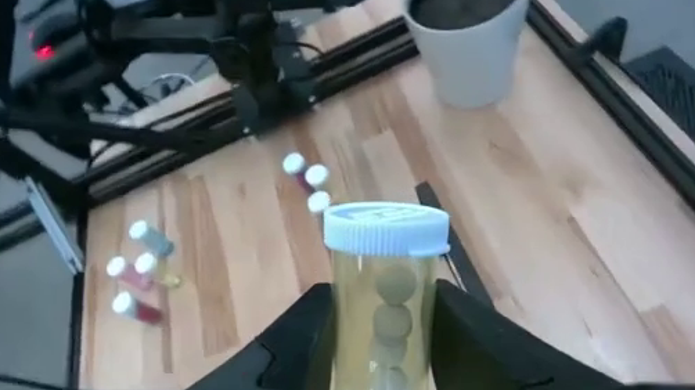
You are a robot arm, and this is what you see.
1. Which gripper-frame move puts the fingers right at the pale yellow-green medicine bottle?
Right 0.0 cm, up 2.1 cm, back 1.1 cm
